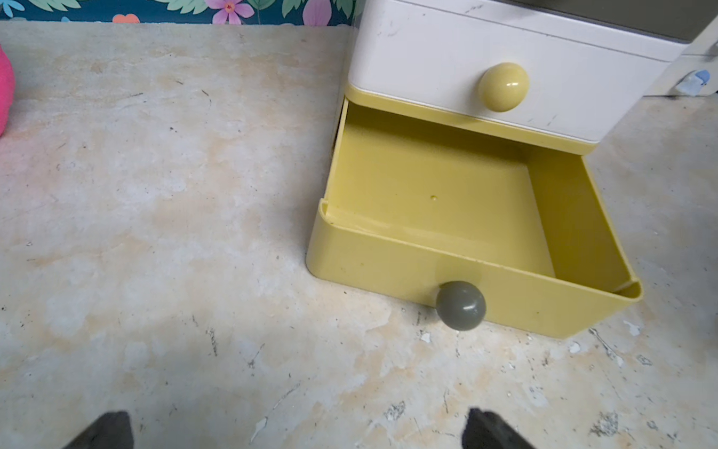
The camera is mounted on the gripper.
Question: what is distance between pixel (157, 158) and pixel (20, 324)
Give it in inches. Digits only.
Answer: 5.9

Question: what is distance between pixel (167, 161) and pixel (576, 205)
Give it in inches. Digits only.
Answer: 13.0

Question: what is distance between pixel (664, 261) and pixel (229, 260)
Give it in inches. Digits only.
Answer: 15.1

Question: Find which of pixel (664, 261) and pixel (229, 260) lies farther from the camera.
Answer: pixel (664, 261)

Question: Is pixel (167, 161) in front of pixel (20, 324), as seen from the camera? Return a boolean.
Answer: false

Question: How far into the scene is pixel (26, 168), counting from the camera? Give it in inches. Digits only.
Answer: 9.6

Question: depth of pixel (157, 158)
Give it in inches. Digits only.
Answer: 11.2

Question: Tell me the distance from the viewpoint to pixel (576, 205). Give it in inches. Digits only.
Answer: 11.9

